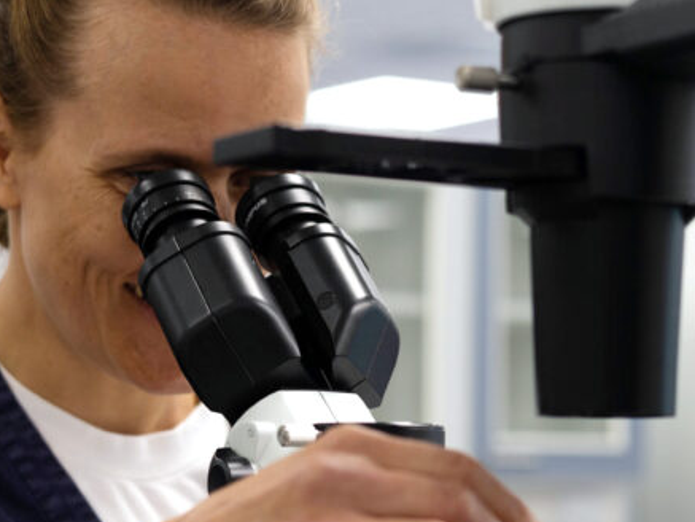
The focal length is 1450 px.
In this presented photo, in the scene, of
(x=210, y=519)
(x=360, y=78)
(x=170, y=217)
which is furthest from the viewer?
(x=360, y=78)

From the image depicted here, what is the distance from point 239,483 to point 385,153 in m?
0.15

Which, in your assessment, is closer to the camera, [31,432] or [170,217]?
[170,217]

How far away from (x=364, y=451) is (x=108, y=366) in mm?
549

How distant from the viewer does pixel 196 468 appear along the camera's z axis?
1.21 meters

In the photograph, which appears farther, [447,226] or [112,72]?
[447,226]

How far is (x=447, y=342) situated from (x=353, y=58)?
2.37 m

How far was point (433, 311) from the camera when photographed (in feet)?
11.0

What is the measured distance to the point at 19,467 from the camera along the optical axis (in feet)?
3.62

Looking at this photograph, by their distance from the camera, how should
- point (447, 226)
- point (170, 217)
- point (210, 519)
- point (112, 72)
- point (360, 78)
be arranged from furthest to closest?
1. point (360, 78)
2. point (447, 226)
3. point (112, 72)
4. point (170, 217)
5. point (210, 519)

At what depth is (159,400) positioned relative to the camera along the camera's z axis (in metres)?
1.21

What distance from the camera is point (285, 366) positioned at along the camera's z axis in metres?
0.80

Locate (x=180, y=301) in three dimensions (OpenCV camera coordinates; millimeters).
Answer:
(-93, 23, 804)

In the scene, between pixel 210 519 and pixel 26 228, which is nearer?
pixel 210 519

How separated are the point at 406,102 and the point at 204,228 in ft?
16.8

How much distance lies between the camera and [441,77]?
18.4 feet

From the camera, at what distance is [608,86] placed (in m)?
0.62

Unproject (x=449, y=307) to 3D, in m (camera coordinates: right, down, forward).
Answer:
(0.24, 0.11, 3.37)

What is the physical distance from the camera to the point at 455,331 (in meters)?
3.35

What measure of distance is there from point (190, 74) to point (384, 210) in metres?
2.29

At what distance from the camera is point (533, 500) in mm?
3563

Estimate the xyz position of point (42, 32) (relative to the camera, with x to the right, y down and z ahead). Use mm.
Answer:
(-234, -175, 1102)

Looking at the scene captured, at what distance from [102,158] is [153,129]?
0.16 feet
